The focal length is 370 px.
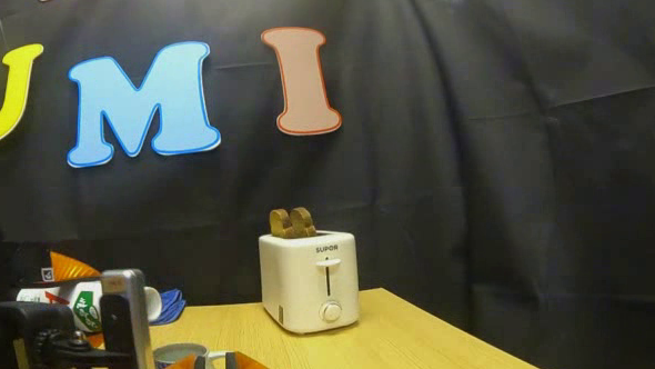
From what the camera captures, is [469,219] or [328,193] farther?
[328,193]

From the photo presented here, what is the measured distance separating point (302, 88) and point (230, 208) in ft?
1.143

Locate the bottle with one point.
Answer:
(86,305)

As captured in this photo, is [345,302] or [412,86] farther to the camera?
[412,86]

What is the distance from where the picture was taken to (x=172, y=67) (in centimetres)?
70.9

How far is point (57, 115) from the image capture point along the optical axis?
2.015ft

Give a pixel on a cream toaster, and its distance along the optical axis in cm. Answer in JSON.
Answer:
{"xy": [311, 279], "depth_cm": 48.9}

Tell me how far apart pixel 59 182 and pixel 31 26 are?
1.835ft

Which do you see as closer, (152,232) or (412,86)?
(152,232)

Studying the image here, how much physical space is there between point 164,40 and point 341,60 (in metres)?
0.428

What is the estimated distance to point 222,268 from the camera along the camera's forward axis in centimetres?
70.5

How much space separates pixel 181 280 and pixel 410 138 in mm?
616

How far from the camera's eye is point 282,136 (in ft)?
2.497

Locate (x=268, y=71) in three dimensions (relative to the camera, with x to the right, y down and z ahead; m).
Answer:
(-0.121, -0.293, 0.769)

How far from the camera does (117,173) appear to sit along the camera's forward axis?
2.120 feet

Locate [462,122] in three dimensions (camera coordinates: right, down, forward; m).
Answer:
(0.306, -0.150, 0.732)

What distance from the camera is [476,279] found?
0.668m

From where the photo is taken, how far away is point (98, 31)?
682 millimetres

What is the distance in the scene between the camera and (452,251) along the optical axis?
0.711m
